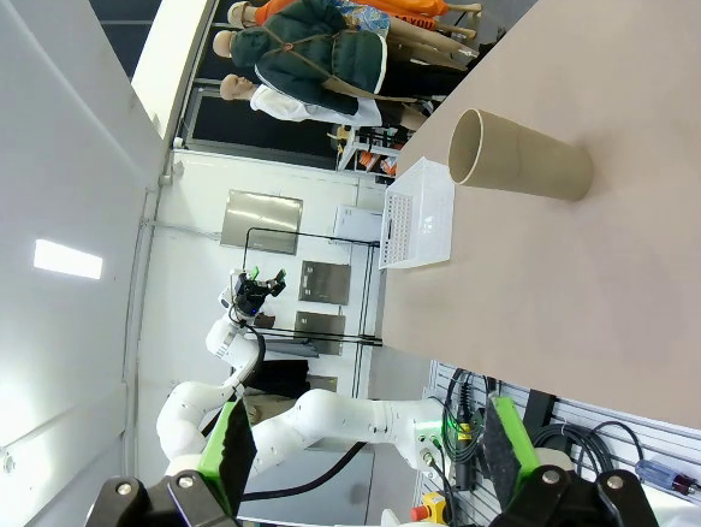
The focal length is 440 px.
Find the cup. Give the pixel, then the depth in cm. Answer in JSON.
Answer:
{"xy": [520, 165], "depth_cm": 42.8}

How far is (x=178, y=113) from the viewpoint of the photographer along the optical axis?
13.049 ft

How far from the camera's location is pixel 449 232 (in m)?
0.845

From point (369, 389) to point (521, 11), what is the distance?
3437 mm

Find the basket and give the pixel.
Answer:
(417,211)

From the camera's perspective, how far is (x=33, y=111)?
1.668 meters

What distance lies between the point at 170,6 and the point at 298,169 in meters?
2.264

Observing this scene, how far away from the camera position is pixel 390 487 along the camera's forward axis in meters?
3.231

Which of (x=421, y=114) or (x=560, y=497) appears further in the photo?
(x=421, y=114)

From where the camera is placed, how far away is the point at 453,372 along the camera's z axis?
1.029m

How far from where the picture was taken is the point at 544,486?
3.19 inches

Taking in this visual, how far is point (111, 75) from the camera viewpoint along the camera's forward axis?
2441mm

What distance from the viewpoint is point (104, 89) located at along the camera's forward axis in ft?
7.855

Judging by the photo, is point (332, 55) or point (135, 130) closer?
point (332, 55)

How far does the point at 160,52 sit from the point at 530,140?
14.201ft

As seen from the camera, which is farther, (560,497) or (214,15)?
(214,15)

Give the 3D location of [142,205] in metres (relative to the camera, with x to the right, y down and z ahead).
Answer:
(-1.831, -0.522, 3.528)

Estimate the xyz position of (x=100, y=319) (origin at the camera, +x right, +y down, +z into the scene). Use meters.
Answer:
(-1.847, 0.397, 2.839)

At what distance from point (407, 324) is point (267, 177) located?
3.406m
